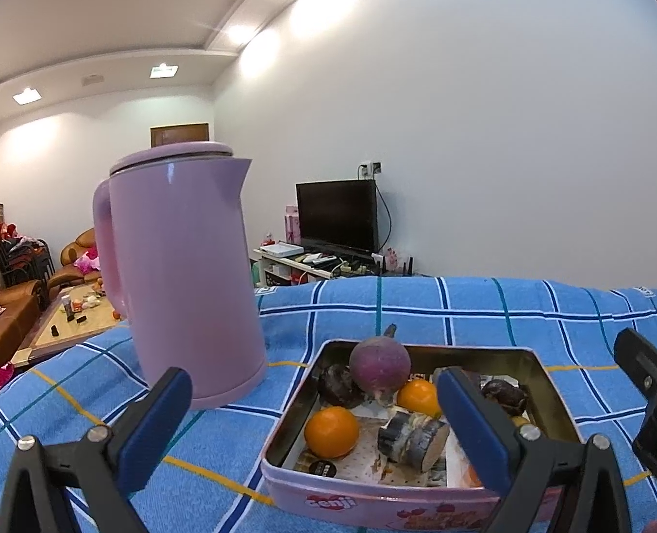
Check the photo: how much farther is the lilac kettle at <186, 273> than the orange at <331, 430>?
around 3.6 centimeters
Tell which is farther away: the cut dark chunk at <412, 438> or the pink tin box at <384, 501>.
the cut dark chunk
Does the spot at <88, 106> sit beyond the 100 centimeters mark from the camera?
yes
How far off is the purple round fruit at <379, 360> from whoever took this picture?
around 21.6 centimeters
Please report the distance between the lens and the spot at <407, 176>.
around 163.8 centimeters
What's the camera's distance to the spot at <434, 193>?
around 152.5 centimeters
